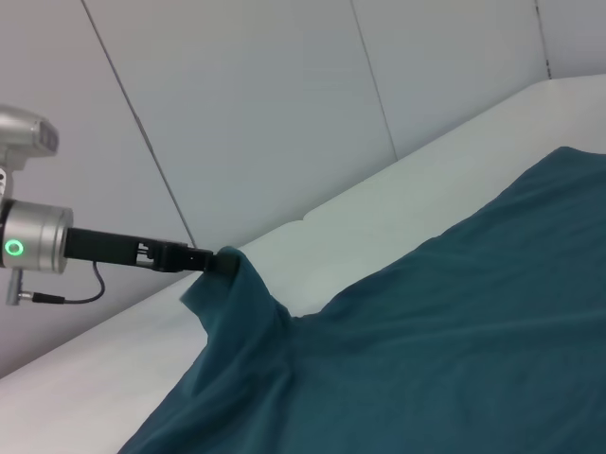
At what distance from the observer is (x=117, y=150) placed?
0.75m

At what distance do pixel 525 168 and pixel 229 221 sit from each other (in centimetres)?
41.3

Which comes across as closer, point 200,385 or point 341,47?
point 200,385

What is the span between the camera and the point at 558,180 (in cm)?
63.7

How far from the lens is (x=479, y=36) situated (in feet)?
3.33

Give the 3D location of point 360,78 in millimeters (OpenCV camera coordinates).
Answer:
(82, -238, 914)

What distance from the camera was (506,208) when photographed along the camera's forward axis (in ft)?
2.05

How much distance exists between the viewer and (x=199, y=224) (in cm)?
82.6

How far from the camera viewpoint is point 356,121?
92.5 cm

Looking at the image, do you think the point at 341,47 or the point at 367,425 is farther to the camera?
the point at 341,47

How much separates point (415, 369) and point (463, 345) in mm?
43

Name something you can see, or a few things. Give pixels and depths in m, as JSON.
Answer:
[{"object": "white panelled wall", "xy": [284, 113], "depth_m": 0.859}, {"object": "fabric", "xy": [426, 331], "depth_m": 0.473}]

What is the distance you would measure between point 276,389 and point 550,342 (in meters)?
0.21

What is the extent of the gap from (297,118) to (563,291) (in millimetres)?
515

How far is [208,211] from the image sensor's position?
0.83 meters

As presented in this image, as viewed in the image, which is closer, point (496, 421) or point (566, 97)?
point (496, 421)

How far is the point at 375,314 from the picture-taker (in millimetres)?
521

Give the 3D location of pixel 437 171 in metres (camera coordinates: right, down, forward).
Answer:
(0.189, -0.083, 0.838)
